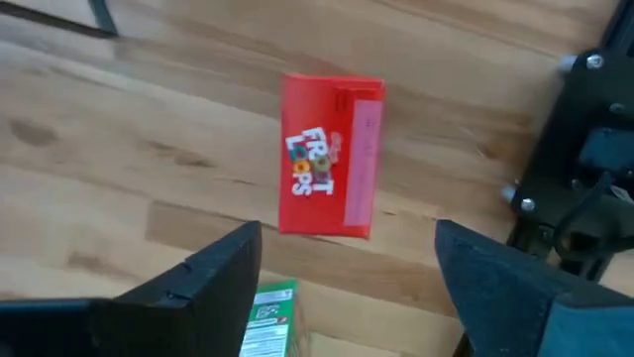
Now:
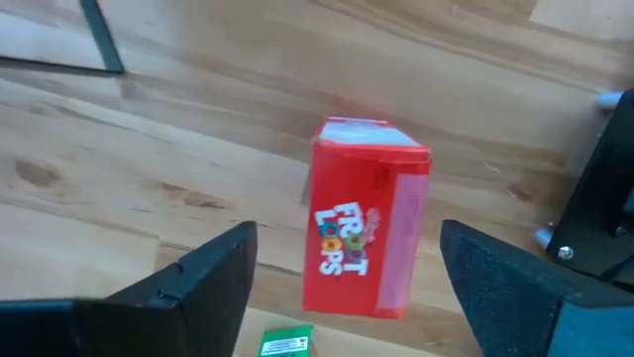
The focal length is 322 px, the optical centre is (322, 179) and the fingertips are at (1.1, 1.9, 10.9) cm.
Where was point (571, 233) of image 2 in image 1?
[532, 187]
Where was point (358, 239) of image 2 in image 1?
[324, 161]
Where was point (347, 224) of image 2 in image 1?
[314, 147]
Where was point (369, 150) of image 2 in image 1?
[330, 80]
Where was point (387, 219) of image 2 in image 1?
[348, 141]
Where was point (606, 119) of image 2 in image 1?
[563, 81]
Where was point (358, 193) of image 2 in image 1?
[322, 119]
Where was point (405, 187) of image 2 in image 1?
[363, 112]
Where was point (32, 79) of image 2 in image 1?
[29, 40]
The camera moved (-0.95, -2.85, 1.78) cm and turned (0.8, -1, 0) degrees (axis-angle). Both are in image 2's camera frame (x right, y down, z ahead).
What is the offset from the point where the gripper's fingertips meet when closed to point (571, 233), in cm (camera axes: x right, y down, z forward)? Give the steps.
In image 1: (532, 187)
Lens distortion: small
Without the rotation = (532, 187) rotated by (-0.8, 1, 0) degrees = (540, 192)
Shift in y = 192 - 233 = -41 px
Pixels from centre = 192 - 179 = 13 px
Depth = (focal length · move down - pixels from centre · move ahead) / shift = (322 · (-2.85) - 13 · 1.78) / (-41) = (-917.7 - 23.14) / (-41) = -940.84 / (-41) = 22.9 cm
Right of the camera ≈ 17.9 cm
Down from the camera ≈ 3.9 cm
From the fingertips = (right, down, depth) - fingertips = (17.9, 3.9, 22.9) - (1.1, 1.9, 10.9) = (16.8, 2.0, 12.0) cm
Is that point where the fingertips would close? no
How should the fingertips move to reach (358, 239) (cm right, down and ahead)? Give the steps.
In image 1: (324, 161)
Lens distortion: small
Without the rotation = (324, 161) rotated by (-0.8, 1, 0) degrees = (330, 166)
Shift in y = 166 - 239 = -73 px
Pixels from centre = 166 - 179 = -13 px
Depth = (focal length · move down - pixels from centre · move ahead) / shift = (322 · (-2.85) - (-13) · 1.78) / (-73) = (-917.7 - (-23.14)) / (-73) = -894.56 / (-73) = 12.3 cm
Right of the camera = (x - centre x) · depth / focal length = (358 - 322) · 12.3 / 322 = 1.4 cm
Down from the camera = (y - centre y) · depth / focal length = (239 - 179) · 12.3 / 322 = 2.3 cm
From the fingertips = (right, down, depth) - fingertips = (1.4, 2.3, 12.3) - (1.1, 1.9, 10.9) = (0.3, 0.4, 1.4) cm
Is that point where the fingertips would close? maybe
